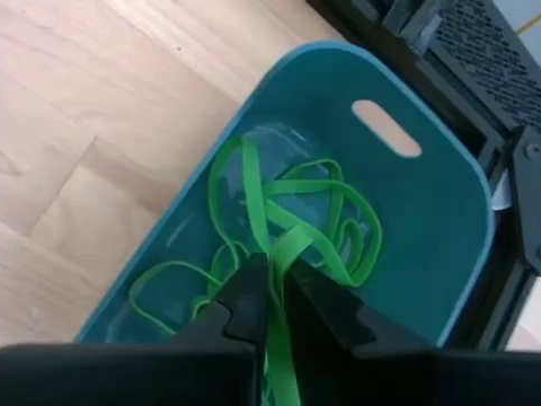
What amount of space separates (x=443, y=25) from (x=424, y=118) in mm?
80

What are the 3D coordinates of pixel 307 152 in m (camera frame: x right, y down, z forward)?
(0.017, -0.023, 0.172)

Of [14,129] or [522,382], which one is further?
[14,129]

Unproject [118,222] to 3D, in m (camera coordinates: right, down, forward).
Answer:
(-0.062, 0.008, 0.146)

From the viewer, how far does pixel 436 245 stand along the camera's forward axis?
153mm

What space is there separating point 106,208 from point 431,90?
0.164 m

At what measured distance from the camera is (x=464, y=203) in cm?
14.5

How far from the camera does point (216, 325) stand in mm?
63

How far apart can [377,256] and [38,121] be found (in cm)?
15.5

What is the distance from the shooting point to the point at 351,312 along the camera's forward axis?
7.1cm

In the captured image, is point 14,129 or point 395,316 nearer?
point 14,129

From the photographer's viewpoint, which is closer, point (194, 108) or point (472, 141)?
point (194, 108)

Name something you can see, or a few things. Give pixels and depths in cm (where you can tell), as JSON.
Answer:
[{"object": "teal plastic basket", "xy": [436, 214], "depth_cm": 15.5}, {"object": "green rubber band", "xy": [278, 296]}]

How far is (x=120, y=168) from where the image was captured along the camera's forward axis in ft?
0.479

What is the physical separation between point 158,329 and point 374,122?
14.2 cm

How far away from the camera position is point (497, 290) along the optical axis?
0.674 ft

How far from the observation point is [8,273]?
5.14 inches

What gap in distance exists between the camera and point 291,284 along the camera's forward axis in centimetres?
9.2
